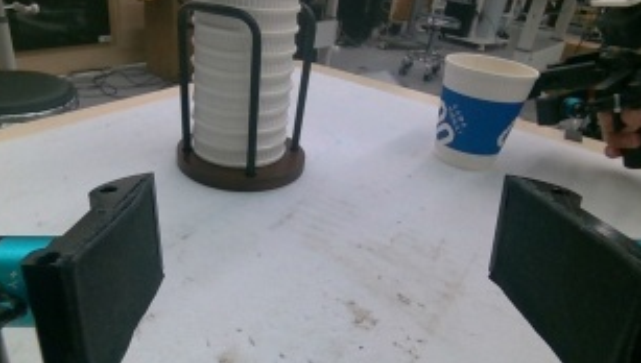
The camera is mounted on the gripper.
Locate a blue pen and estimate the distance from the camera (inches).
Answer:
I don't see a blue pen.
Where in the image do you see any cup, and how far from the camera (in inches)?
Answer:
<481, 111>, 15.8 inches
